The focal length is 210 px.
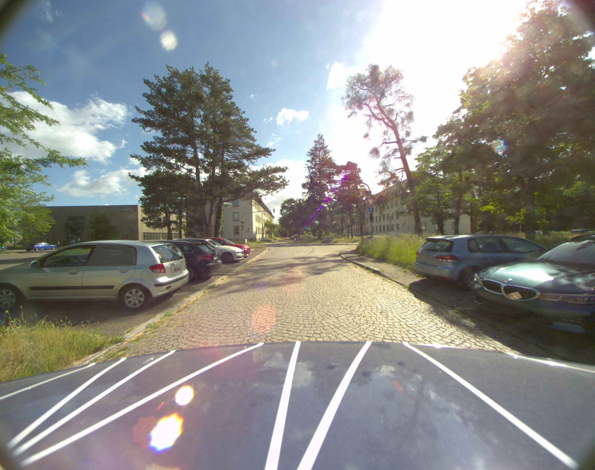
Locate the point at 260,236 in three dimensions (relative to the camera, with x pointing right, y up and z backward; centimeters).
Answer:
(-1153, 34, -6285)

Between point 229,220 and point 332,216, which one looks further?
point 229,220

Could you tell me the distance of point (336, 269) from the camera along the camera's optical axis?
9.77m

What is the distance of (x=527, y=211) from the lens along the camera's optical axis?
692 inches

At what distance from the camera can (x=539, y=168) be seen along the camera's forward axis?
7258 millimetres

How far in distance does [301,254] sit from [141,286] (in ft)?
44.6

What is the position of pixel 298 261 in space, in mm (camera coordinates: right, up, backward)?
(-42, -1516, -13372)

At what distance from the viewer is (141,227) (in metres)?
53.0

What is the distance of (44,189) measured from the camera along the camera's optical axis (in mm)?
7494

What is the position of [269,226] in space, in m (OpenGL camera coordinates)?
(-10.31, 3.96, -74.40)

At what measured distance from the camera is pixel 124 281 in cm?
437

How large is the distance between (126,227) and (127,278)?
6219 cm

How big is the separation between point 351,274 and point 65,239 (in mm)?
73758

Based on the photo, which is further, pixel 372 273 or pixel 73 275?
pixel 372 273

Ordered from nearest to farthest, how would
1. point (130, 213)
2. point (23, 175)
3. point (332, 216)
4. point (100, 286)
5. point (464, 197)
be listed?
point (100, 286), point (23, 175), point (464, 197), point (332, 216), point (130, 213)

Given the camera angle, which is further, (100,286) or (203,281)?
(203,281)

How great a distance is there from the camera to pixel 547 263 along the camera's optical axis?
4.20 meters

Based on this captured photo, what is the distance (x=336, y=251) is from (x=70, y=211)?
6823cm

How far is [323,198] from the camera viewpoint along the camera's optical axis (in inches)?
1954

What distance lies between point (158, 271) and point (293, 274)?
5184mm

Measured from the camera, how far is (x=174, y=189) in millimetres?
20112

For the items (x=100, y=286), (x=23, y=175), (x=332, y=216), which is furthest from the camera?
(x=332, y=216)

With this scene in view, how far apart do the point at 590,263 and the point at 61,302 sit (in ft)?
35.5
